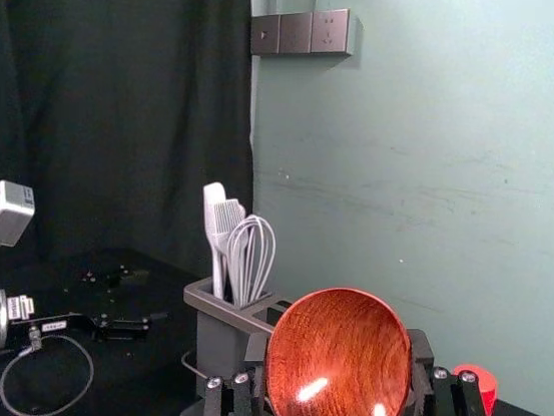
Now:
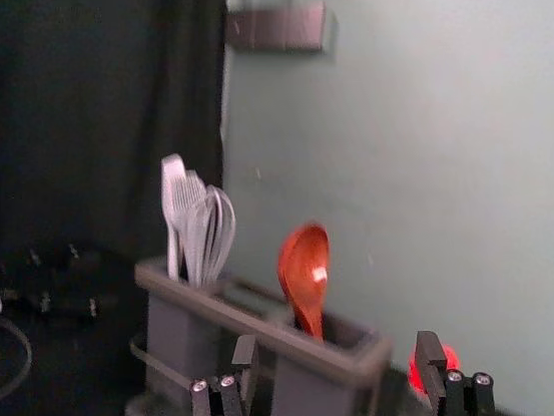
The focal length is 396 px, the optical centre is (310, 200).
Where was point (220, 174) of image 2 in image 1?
[251, 179]
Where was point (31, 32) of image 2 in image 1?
[71, 55]
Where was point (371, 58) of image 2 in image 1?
[397, 61]
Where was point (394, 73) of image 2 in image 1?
[421, 75]
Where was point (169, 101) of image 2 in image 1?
[200, 111]
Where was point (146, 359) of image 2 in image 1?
[196, 372]
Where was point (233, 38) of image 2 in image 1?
[259, 46]
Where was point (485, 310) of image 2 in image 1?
[520, 310]
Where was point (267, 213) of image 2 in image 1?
[298, 216]
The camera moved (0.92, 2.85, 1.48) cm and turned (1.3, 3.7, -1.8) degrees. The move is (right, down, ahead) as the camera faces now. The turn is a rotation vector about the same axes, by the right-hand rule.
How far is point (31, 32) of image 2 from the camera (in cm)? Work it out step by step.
In image 1: (71, 55)
Lens distortion: small
Without the rotation = (71, 55) rotated by (-1.3, -3.7, 1.8) degrees = (42, 51)
Disparity in y = 51 - 32 = 19 px
Pixels from centre = 51 - 200 = -149 px
Depth = (focal length * move down - pixels from centre * move ahead) / disparity = (396 * 2.85 - (-149) * 1.48) / 19 = (1128.6 - (-220.52)) / 19 = 1349.12 / 19 = 71.0 cm
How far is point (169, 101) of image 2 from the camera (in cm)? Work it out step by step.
In image 1: (200, 111)
Lens distortion: small
Without the rotation = (200, 111) rotated by (-1.3, -3.7, 1.8) degrees = (175, 115)
Disparity in y = 115 - 101 = 14 px
Pixels from centre = 115 - 200 = -85 px
Depth = (focal length * move down - pixels from centre * move ahead) / disparity = (396 * 2.85 - (-85) * 1.48) / 14 = (1128.6 - (-125.8)) / 14 = 1254.4 / 14 = 89.6 cm
